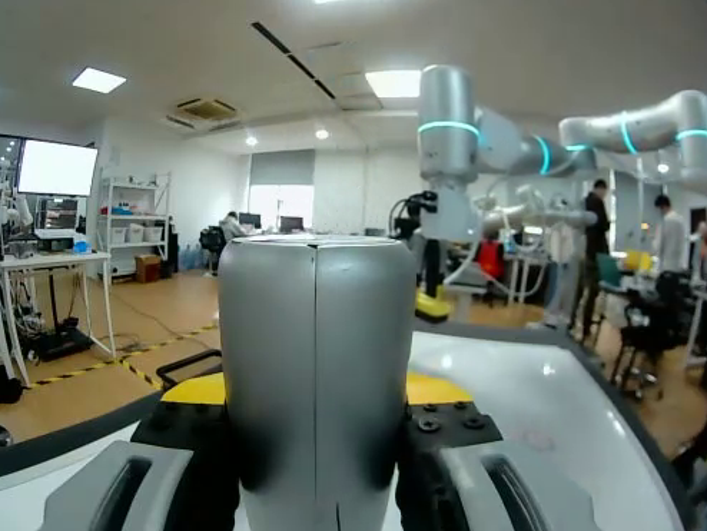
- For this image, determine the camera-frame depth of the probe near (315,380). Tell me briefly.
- Roughly 0.07 m.
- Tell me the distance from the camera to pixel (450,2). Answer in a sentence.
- That's 1.46 m.
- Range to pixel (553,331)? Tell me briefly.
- Around 0.68 m.
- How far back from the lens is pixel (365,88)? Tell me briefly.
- Close to 3.10 m.
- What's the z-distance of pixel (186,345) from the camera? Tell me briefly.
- Somewhere near 2.04 m.
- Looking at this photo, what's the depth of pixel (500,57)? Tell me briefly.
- Maybe 2.07 m.
